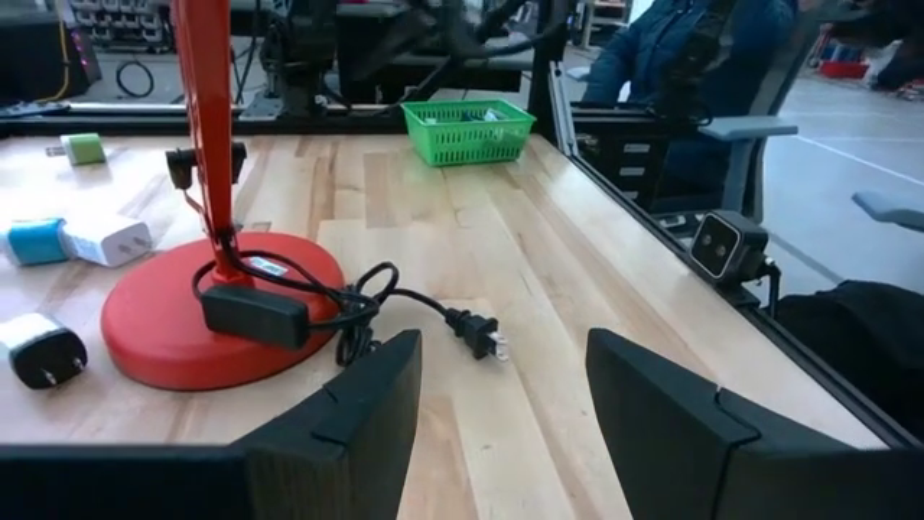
- TCP lateral offset to the black plug-in charger block at x=249, y=312: 13 cm to the left
- depth of the black plug-in charger block at x=249, y=312: 25 cm
